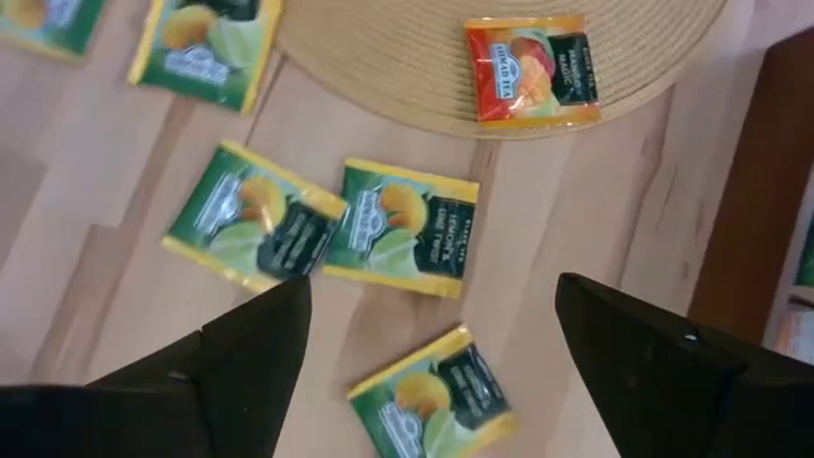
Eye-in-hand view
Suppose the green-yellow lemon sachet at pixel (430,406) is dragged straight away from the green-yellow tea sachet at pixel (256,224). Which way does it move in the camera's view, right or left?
right

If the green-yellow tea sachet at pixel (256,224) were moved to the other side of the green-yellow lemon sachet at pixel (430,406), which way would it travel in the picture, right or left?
right

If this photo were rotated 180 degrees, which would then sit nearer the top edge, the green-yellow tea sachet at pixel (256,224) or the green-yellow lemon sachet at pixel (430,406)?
the green-yellow lemon sachet

